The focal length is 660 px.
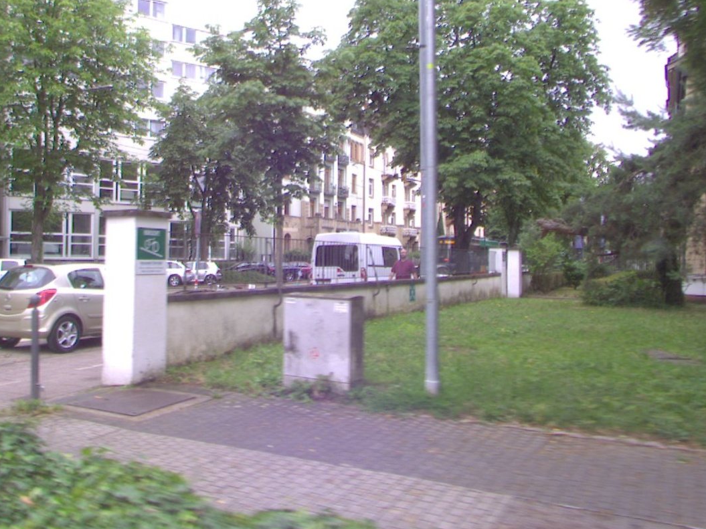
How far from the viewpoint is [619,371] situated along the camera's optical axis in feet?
25.5

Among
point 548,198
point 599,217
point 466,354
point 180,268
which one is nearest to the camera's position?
point 180,268

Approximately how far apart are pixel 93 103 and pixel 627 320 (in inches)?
957

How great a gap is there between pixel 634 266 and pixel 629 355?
8697 mm

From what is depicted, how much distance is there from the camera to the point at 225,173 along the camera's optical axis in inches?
1589

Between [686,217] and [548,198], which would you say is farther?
[548,198]

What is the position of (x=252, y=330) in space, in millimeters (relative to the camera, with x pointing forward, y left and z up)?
(9276, 1440, -906)

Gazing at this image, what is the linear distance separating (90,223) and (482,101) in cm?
2685

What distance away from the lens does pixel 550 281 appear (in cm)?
2672

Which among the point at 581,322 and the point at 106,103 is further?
the point at 106,103

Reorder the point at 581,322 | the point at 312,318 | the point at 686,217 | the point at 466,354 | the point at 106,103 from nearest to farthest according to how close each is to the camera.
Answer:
the point at 312,318, the point at 466,354, the point at 581,322, the point at 686,217, the point at 106,103

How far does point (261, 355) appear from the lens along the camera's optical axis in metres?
8.18

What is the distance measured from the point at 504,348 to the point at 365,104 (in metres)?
21.6

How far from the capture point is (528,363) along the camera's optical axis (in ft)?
27.8

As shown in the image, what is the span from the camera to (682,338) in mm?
11919

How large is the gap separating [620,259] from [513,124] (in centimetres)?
1164

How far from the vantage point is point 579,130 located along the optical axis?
34000 millimetres

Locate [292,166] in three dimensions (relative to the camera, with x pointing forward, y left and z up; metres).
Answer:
(18.53, 1.76, 2.68)

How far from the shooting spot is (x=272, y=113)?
63.8ft

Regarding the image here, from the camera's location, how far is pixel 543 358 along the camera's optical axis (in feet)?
28.8

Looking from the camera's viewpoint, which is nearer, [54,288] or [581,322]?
[54,288]

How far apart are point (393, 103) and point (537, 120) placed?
21.4 ft

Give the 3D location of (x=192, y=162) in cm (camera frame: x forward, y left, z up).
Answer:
(3744, 941, 573)
